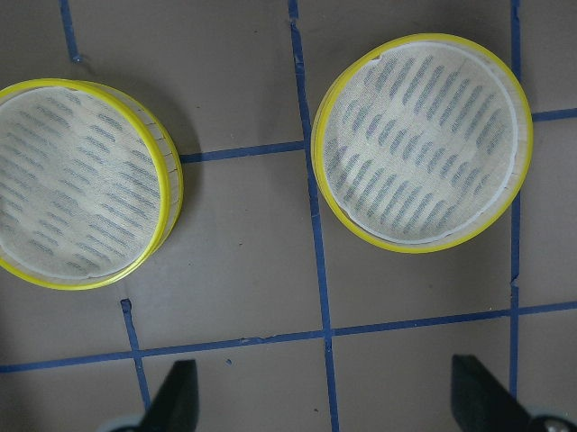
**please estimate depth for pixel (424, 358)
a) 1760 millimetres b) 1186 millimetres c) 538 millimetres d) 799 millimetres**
c

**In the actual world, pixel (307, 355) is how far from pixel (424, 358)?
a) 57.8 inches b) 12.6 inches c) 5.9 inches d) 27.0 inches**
c

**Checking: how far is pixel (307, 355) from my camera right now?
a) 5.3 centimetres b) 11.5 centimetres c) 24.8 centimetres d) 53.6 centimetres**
d

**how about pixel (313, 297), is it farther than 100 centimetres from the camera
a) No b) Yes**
a

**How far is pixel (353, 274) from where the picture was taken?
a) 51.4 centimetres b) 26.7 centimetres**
a

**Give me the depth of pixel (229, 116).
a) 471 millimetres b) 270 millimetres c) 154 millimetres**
a

